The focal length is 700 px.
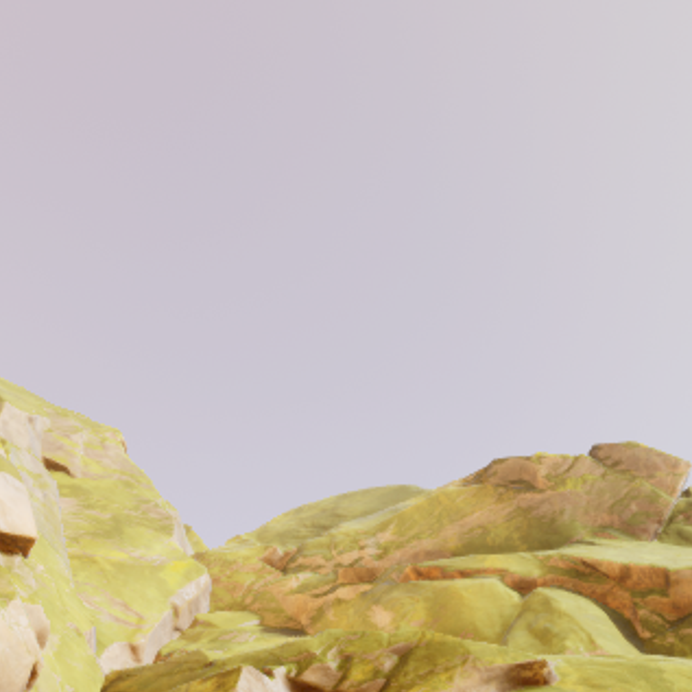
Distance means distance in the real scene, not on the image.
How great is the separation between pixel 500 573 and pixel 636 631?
239 centimetres

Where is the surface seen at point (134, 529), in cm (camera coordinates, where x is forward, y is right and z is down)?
(1579, -509, 443)

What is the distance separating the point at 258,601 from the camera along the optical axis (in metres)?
15.9

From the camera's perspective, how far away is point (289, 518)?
77.7 feet

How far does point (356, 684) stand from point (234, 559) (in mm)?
9592

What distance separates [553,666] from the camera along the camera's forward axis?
884cm

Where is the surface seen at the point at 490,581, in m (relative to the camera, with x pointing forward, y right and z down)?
(12.96, 2.64, 4.44)

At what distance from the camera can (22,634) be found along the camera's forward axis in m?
8.55

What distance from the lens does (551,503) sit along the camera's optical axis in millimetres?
16872

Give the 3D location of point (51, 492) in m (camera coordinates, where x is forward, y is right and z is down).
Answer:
(14.98, -6.80, 3.36)

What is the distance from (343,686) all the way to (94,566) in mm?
7503

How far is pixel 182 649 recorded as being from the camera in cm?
1291

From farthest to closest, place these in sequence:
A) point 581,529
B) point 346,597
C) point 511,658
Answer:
1. point 581,529
2. point 346,597
3. point 511,658

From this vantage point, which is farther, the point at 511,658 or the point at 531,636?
the point at 531,636

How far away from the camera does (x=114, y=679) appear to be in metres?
10.1

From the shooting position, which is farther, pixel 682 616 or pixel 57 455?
pixel 57 455

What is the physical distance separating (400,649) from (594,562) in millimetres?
5547

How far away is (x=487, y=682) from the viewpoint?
8182 millimetres

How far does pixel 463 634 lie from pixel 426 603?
115cm

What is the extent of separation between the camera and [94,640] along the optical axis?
11354 mm

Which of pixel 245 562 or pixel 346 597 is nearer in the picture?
pixel 346 597

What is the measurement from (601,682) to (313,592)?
802cm

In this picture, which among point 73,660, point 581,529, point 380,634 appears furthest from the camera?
point 581,529
